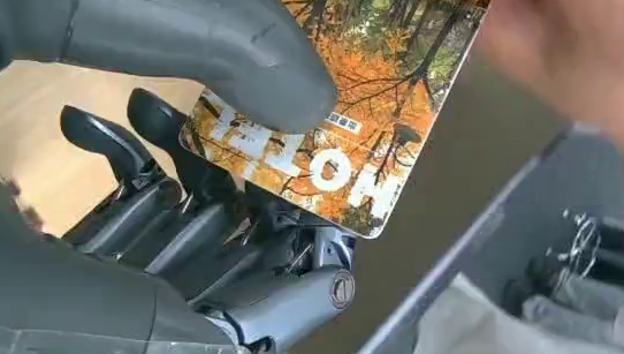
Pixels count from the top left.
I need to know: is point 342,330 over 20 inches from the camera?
No.
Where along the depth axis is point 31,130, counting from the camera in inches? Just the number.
12.3
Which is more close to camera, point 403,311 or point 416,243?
point 403,311
